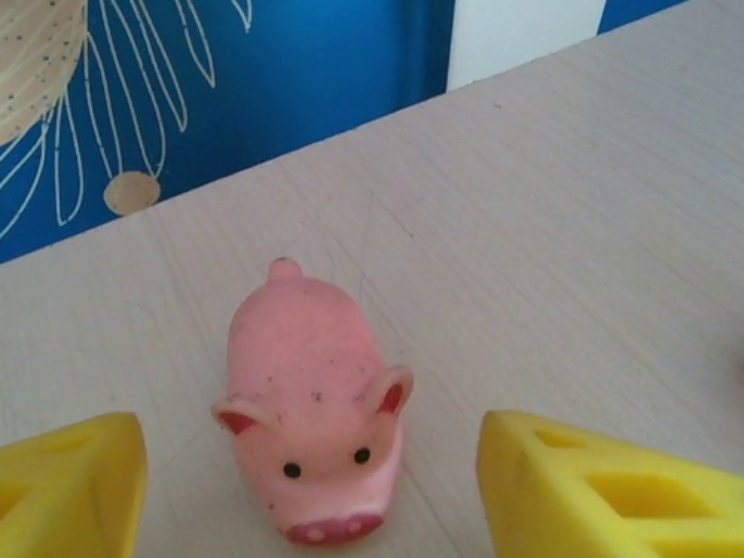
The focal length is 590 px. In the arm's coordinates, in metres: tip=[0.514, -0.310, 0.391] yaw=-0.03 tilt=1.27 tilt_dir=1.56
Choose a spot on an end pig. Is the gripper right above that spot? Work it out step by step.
End pig: at (308, 381)
Going straight down, the gripper lands at: (311, 441)
Error right in the picture ≈ 0.000 m
Error up in the picture ≈ 0.008 m
Picture right, in the arm's axes = (cos(yaw), sin(yaw)) = (cos(-0.03), sin(-0.03)) = (1.000, -0.030)
Picture up, in the arm's axes = (-sin(yaw), cos(yaw)) = (0.030, 1.000)
Move = error right * picture right + error up * picture up = 0.000 * (1.000, -0.030) + 0.008 * (0.030, 1.000) = (0.000, 0.008) m
Goal = tip + move = (0.514, -0.310) + (0.000, 0.008) = (0.514, -0.302) m
Length of the move = sqrt(0.000^2 + 0.008^2) = 0.008 m
Lined up (within 0.02 m)? 0.008 < 0.02, so yes
